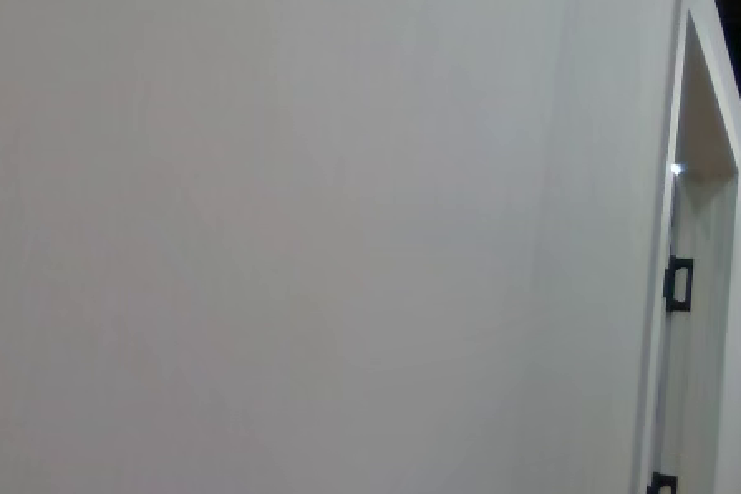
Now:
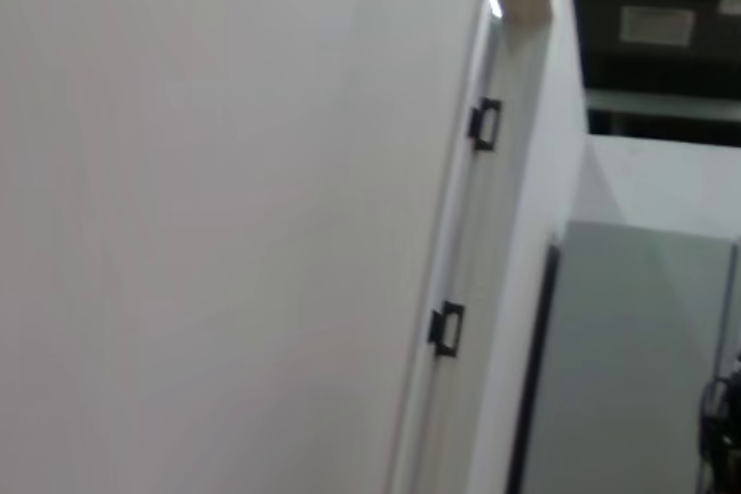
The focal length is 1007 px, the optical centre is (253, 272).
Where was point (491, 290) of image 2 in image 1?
[704, 458]
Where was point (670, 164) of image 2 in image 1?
out of view
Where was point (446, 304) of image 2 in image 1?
[657, 475]
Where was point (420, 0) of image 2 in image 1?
[602, 183]
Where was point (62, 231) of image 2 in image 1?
[288, 457]
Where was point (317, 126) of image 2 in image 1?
[513, 320]
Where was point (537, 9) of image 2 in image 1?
[720, 164]
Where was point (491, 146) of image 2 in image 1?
[686, 306]
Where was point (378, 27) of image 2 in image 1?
[564, 215]
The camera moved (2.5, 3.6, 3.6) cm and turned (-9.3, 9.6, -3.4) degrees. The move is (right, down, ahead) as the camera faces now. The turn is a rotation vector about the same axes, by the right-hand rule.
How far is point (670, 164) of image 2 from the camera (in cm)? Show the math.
Same point in image 1: out of view, so can't triangulate
Depth ≈ 351.9 cm
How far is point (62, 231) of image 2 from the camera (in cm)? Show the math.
Same point in image 1: (288, 457)
Lens distortion: small
Without the rotation = (288, 457) rotated by (9.3, -9.6, 3.4) degrees = (113, 289)
Parallax in y = 289 - 231 = 58 px
Pixels from centre = 289 - 272 = 17 px
Depth = (focal length · move down - pixels from centre · move ahead) / parallax = (1007 · 3.6 - 17 · 3.6) / 58 = (3625.2 - 61.2) / 58 = 3564 / 58 = 61.4 cm
